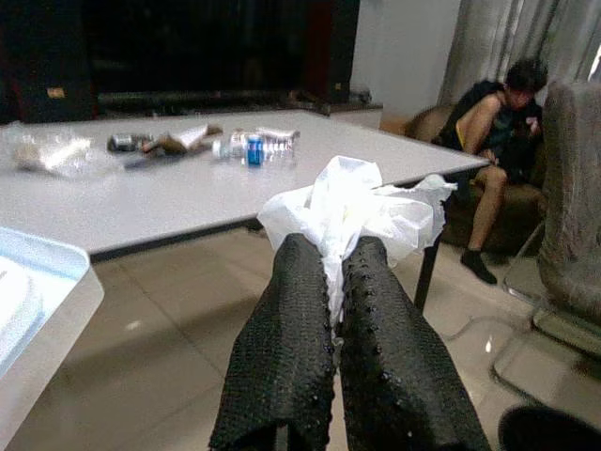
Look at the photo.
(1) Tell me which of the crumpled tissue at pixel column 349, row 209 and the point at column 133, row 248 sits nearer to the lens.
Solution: the crumpled tissue at pixel column 349, row 209
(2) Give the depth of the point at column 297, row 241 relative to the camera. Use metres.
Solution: 0.090 m
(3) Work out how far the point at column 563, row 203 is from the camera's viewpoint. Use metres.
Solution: 0.943 m
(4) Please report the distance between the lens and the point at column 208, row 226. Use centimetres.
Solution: 47.0 cm
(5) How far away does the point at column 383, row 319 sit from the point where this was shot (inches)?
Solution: 2.5 in
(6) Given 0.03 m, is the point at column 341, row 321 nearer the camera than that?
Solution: nope
